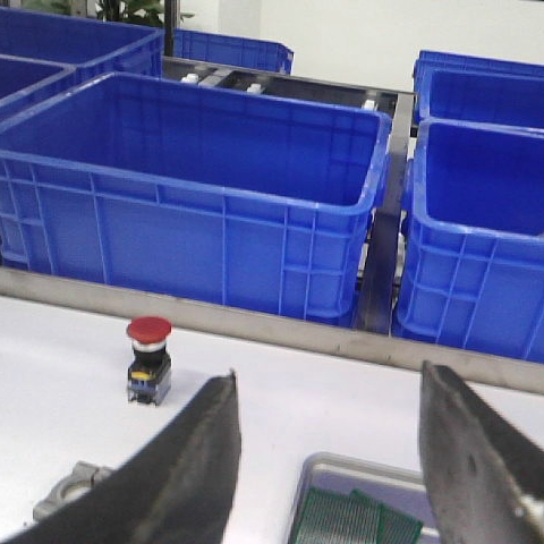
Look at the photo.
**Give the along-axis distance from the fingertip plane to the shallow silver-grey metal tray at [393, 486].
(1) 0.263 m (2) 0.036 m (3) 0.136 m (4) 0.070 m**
1

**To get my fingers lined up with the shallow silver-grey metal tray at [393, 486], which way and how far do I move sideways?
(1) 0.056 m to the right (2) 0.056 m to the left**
1

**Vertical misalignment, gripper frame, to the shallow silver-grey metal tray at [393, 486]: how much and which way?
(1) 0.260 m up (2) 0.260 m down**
2

